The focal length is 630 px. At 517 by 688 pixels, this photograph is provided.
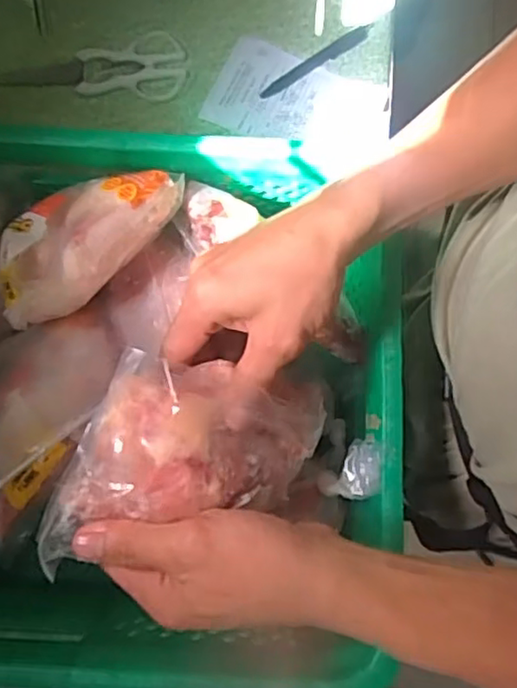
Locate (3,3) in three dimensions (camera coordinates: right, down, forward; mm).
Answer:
(-268, -359, 612)

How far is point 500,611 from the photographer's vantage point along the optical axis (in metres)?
0.331

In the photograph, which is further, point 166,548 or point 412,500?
point 412,500

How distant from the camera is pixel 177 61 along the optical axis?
23.88 inches

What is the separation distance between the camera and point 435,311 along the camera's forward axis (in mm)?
475

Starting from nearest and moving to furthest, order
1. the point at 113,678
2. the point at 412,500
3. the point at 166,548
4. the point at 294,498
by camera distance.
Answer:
the point at 166,548 → the point at 113,678 → the point at 294,498 → the point at 412,500

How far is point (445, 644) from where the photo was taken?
0.325 metres

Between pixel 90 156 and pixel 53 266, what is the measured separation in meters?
0.089

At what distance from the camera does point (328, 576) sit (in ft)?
1.092

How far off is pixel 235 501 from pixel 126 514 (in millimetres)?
61

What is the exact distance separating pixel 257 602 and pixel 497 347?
19.8 centimetres

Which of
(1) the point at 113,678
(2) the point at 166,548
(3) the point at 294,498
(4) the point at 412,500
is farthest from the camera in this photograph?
(4) the point at 412,500

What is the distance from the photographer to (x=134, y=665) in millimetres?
409

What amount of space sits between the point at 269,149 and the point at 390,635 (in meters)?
0.307

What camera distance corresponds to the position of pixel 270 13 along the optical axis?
2.051 ft

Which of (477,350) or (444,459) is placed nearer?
(477,350)

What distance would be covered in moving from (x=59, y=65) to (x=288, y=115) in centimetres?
24.0

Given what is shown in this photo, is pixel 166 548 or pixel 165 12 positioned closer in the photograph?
pixel 166 548

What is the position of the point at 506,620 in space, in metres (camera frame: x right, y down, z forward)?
(0.119, 0.130, 0.327)

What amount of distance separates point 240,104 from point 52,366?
0.322m

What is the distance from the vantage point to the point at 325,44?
61.6 centimetres

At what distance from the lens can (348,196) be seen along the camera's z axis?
344mm

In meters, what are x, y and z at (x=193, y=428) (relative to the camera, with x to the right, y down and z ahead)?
(-0.036, 0.044, 0.358)
